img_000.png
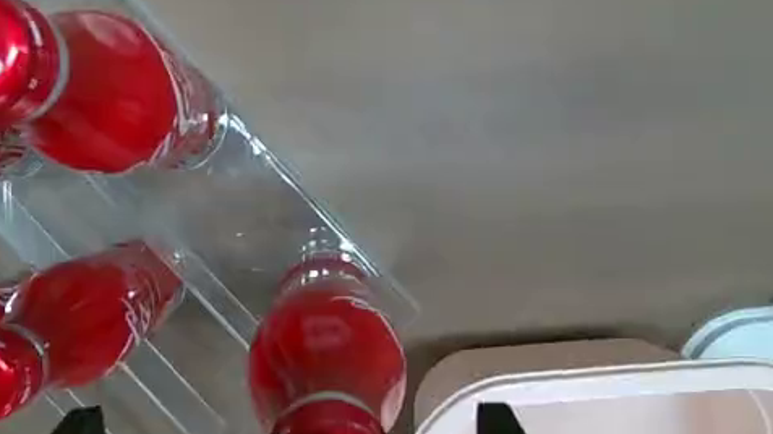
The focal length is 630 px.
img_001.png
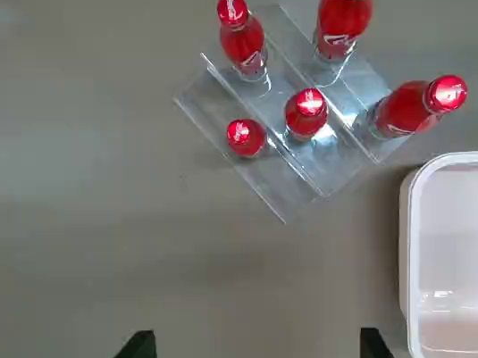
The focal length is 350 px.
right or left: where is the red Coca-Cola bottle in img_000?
left
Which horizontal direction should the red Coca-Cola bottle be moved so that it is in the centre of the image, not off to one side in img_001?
left
